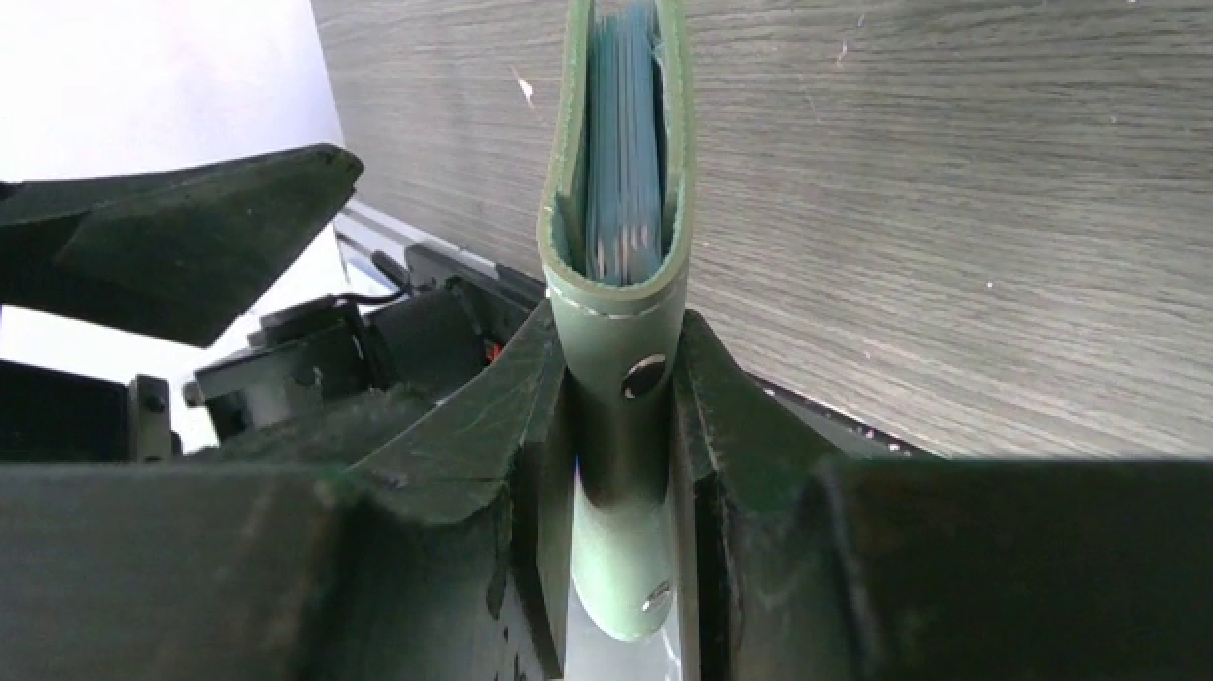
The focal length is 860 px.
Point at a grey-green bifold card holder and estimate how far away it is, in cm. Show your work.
Position in the image: (612, 227)
Opposite edges: (548, 293), (683, 297)
Apparent size = √((683 − 548)² + (297 − 293)²) = 135 px
Actual size ≈ 1.6 cm
Depth = focal length × actual size / apparent size = 860 × 1.6 / 135 = 10.2 cm
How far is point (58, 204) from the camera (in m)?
0.199
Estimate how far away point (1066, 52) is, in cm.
18.3
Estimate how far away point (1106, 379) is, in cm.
19.7
